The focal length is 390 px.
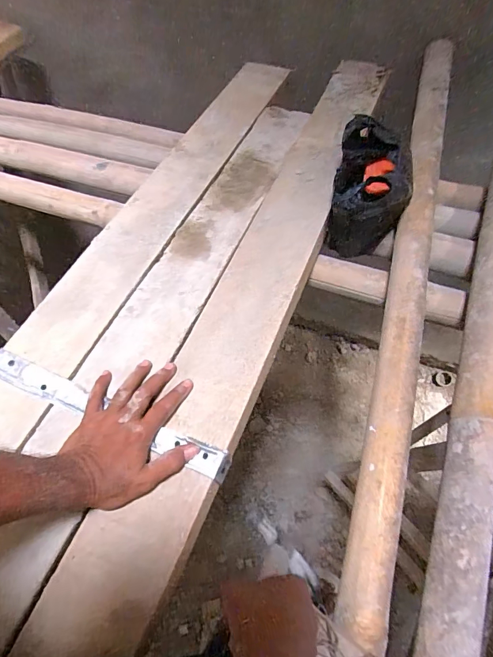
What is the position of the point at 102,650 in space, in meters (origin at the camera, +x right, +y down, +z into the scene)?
(-0.140, 0.312, 0.381)

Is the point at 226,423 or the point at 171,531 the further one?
the point at 226,423

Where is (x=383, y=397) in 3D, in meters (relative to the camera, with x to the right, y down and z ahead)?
(0.183, 0.093, 0.525)

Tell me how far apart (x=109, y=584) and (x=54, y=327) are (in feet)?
1.129

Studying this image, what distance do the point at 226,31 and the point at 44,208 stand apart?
32.15 inches

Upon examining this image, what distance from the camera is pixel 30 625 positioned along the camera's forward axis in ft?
1.287

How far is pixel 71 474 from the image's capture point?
39.5 centimetres

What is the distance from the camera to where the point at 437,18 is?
2.978 feet

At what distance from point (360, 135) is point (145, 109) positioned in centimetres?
115.1

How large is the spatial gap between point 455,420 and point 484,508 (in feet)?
0.349

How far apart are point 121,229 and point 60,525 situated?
45.8 centimetres

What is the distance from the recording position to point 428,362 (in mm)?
2194

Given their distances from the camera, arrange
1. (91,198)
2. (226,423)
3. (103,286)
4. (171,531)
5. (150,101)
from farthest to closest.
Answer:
1. (150,101)
2. (91,198)
3. (103,286)
4. (226,423)
5. (171,531)

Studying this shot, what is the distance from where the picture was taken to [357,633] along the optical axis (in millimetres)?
413

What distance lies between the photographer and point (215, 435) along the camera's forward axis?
1.579 feet

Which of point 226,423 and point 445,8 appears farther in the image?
point 445,8

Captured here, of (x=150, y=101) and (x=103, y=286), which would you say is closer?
(x=103, y=286)

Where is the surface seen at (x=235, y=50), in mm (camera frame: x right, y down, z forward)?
(-37, -914, 1292)

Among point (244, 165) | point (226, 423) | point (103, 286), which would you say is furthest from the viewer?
point (244, 165)

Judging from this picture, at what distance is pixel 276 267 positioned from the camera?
0.620 meters

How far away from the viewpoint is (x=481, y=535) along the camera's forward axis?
441 mm

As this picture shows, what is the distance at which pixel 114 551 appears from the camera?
1.390 feet

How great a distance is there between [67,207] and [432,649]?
949 millimetres
